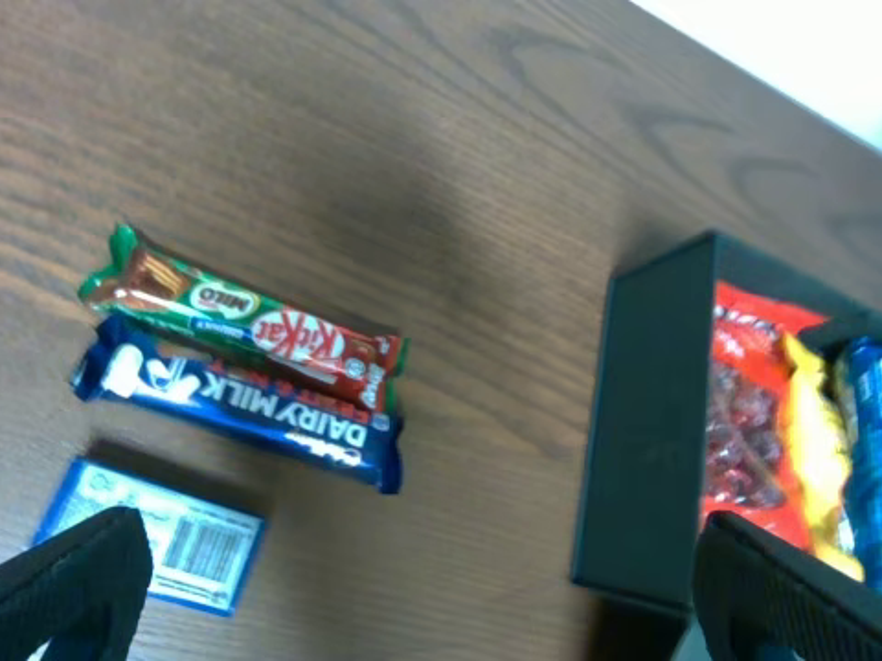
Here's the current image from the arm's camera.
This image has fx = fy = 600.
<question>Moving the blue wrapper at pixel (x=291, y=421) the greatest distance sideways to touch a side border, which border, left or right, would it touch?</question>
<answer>right</answer>
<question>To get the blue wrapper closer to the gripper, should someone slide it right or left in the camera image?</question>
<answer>right</answer>
